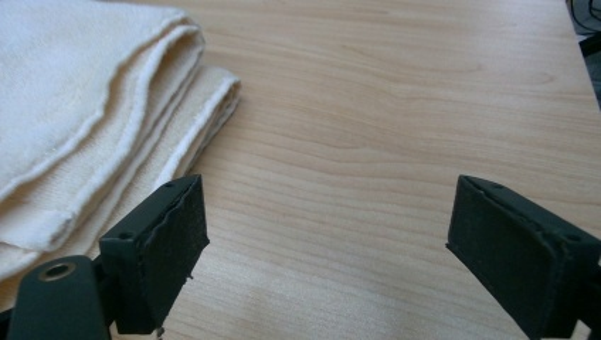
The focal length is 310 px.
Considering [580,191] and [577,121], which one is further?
[577,121]

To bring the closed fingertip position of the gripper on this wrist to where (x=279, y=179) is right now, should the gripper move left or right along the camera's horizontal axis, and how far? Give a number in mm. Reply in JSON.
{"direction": "left", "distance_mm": 19}

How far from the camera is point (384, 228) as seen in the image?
0.14 meters

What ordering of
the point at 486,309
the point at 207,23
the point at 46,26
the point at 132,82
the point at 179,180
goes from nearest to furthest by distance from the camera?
the point at 179,180, the point at 486,309, the point at 132,82, the point at 46,26, the point at 207,23

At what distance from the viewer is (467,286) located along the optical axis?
0.12 m

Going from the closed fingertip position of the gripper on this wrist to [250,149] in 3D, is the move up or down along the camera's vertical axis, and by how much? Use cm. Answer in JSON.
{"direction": "up", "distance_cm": 2.0}

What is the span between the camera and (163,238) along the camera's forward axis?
0.233 feet

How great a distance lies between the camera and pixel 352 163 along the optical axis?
163 mm

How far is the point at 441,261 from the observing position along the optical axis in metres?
0.13

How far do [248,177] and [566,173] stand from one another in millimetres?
159

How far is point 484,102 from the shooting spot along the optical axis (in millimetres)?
184

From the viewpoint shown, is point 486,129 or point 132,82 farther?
point 486,129

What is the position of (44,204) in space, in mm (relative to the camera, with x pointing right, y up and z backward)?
(-99, -13, -118)

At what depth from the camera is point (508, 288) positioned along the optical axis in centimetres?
7.2

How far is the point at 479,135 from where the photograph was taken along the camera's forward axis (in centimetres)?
16.9

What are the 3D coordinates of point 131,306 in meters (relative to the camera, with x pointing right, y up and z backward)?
(-0.035, -0.029, -0.064)

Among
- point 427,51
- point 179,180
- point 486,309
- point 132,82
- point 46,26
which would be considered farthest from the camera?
point 427,51

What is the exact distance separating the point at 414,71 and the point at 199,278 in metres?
0.18

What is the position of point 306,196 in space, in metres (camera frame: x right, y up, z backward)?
(0.004, -0.013, -0.152)

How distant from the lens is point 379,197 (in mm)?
149

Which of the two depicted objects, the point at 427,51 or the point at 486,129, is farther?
the point at 427,51

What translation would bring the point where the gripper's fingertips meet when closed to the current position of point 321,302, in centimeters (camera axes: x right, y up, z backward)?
(0.0, -4.4, -1.0)

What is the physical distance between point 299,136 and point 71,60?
0.12 metres

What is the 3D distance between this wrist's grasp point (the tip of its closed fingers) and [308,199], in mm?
40

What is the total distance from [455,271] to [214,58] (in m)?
0.21

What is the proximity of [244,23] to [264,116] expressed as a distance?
117 millimetres

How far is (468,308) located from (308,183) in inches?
3.38
